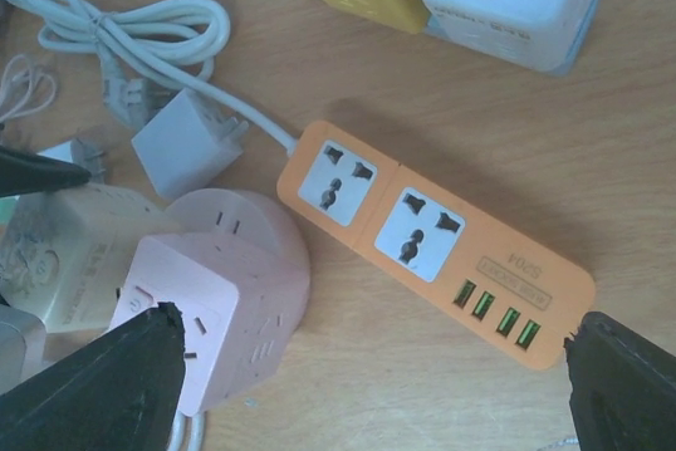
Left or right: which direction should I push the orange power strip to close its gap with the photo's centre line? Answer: Left
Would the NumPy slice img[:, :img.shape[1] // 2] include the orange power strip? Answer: No
